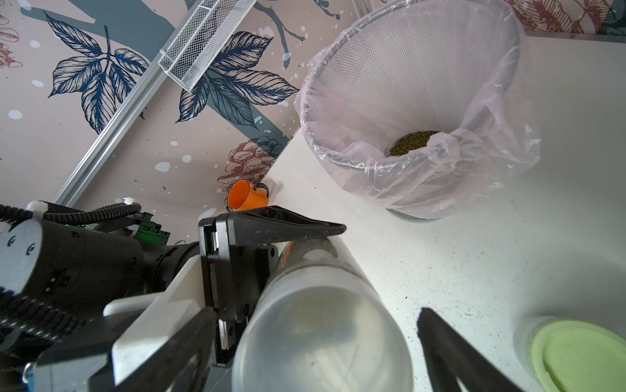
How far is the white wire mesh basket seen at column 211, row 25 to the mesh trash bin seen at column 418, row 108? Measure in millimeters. 467 mm
